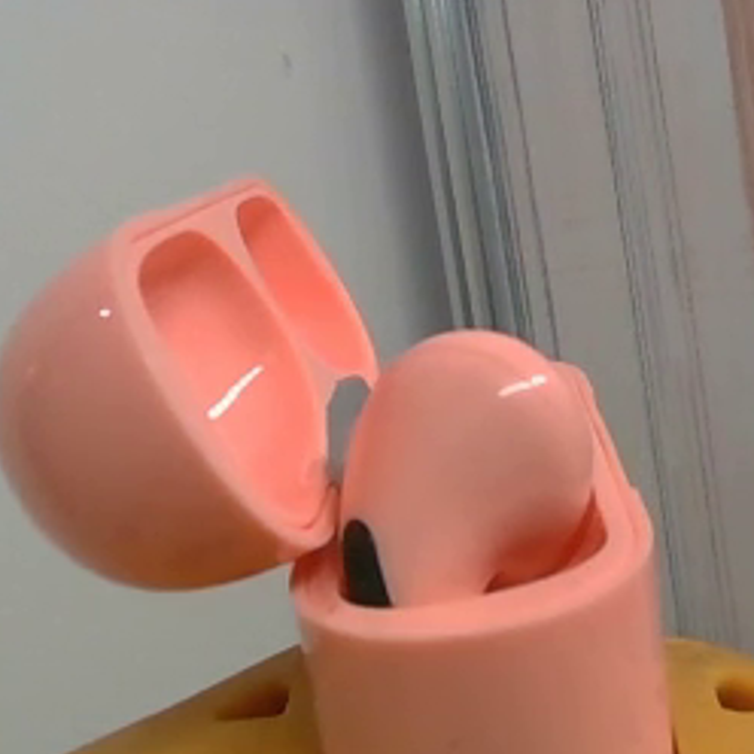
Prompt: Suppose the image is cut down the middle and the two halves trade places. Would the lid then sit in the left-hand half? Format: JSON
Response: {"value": "no"}

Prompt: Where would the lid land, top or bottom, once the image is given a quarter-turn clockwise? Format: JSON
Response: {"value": "top"}

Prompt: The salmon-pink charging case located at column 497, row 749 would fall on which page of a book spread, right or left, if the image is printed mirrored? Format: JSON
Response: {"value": "left"}

